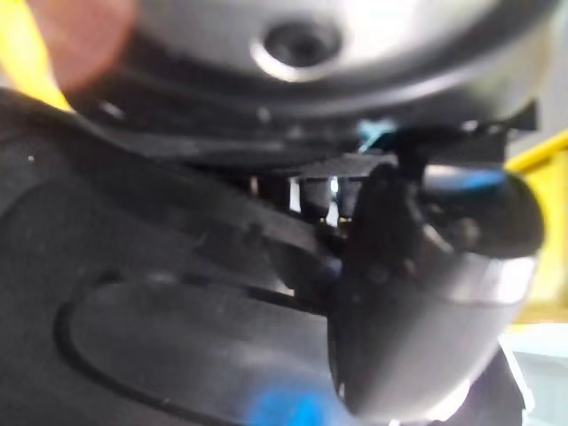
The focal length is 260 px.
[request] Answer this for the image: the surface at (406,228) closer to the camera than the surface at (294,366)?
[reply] Yes.
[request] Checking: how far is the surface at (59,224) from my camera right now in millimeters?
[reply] 62 millimeters.
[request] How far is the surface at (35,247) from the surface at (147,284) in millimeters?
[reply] 25 millimeters.
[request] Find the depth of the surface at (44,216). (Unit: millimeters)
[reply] 61 millimeters.
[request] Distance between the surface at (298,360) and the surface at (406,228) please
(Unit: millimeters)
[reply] 55 millimeters.
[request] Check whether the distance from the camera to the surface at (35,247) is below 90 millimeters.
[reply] Yes.
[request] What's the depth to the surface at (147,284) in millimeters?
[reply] 68 millimeters.
